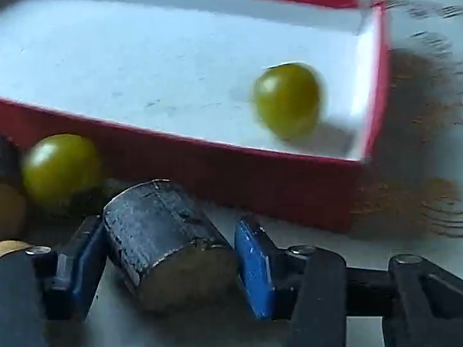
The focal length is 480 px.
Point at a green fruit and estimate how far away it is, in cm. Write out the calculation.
Pixel: (287, 92)
Edges: (287, 64), (287, 140)
Size in pixels = 140 - 64 = 76 px
Physical size ~ 3.5 cm
Distance from the camera = focal length * physical size / size in pixels = 480 * 3.5 / 76 = 22.1 cm
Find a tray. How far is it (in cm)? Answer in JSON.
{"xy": [143, 60], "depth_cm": 29.7}
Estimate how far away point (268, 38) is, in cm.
31.3
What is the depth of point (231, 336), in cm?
14.3
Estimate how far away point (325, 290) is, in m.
0.079
